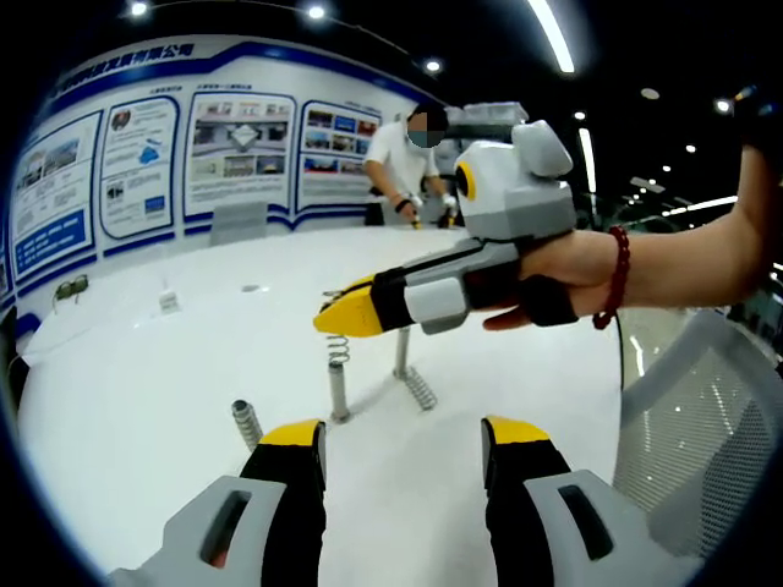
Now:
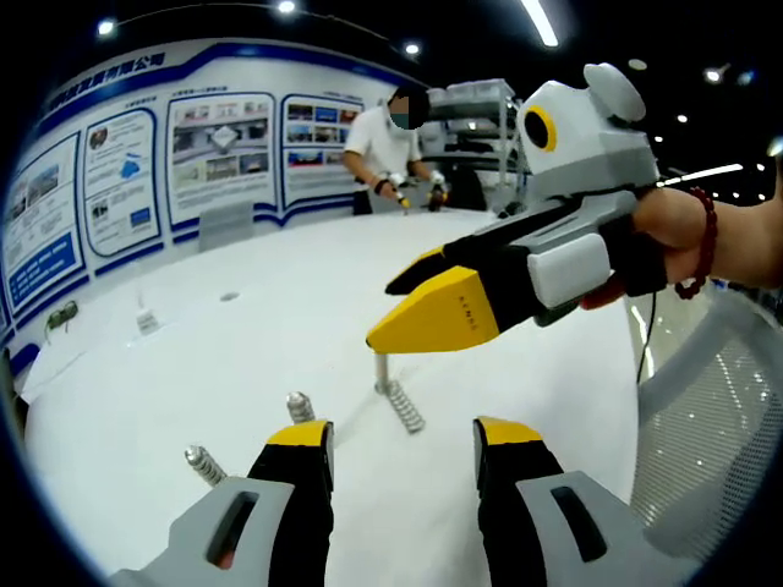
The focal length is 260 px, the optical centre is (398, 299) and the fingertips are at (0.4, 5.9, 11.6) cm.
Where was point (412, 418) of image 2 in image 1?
[425, 397]
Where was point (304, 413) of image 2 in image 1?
[339, 381]
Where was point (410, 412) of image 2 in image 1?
[424, 393]
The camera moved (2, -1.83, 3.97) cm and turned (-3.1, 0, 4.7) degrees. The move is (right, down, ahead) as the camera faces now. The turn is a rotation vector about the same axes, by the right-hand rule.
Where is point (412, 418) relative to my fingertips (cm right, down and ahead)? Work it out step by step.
Match in image 1: (425, 397)
Lens distortion: too large to triangulate
Depth: about 19.1 cm
Right of the camera: about 1.1 cm
Down from the camera: about 9.4 cm
From the fingertips = (right, down, depth) - fingertips = (1.1, 9.4, 19.1) - (0.4, 5.9, 11.6) = (0.7, 3.5, 7.5) cm
Between the fingers? no
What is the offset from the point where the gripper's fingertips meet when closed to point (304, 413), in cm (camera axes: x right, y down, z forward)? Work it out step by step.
Match in image 1: (339, 381)
Lens distortion: too large to triangulate
Depth: about 14.4 cm
Right of the camera: about -5.9 cm
Down from the camera: about 7.2 cm
From the fingertips = (right, down, depth) - fingertips = (-5.9, 7.2, 14.4) - (0.4, 5.9, 11.6) = (-6.3, 1.3, 2.8) cm
Between the fingers? no
